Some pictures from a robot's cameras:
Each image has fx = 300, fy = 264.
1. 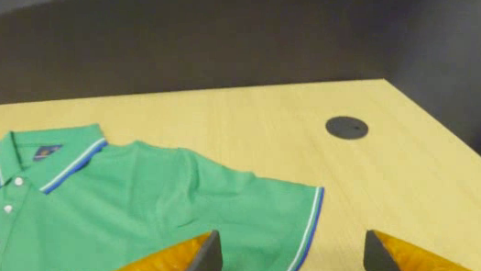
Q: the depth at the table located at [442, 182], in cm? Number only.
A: 25.0
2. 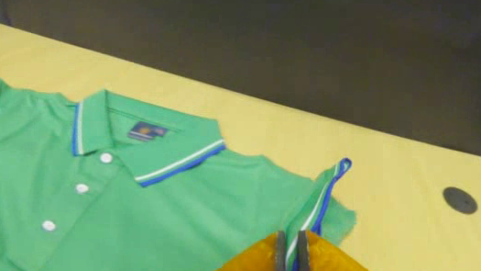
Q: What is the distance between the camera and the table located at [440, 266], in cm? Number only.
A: 20.2
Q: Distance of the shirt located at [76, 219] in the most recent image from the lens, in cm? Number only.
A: 19.8
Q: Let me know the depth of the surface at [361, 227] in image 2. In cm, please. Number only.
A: 24.4
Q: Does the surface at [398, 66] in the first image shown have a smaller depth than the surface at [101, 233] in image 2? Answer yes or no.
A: No
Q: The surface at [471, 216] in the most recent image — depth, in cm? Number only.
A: 25.5
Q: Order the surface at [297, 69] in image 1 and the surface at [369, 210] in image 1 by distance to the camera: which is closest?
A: surface at [369, 210] in image 1
